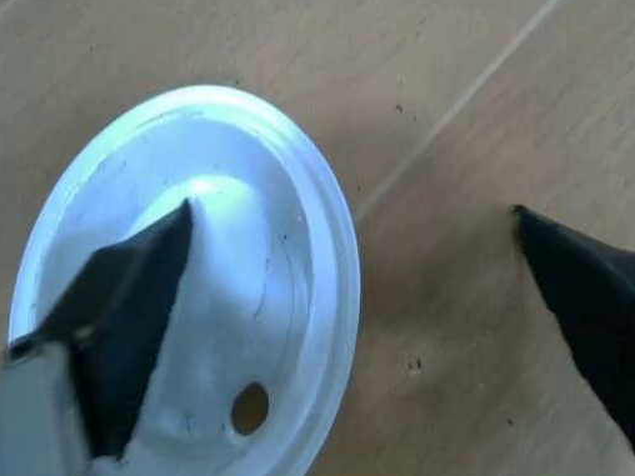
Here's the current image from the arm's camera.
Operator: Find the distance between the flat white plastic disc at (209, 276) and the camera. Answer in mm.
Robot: 134 millimetres
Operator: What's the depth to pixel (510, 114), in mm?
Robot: 143 millimetres
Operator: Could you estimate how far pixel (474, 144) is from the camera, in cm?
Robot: 14.1 centimetres
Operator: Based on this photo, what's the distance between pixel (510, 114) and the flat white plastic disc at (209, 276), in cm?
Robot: 11.4 centimetres
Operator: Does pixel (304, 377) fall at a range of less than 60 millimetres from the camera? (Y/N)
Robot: N
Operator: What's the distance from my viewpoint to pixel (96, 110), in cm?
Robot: 15.5 centimetres
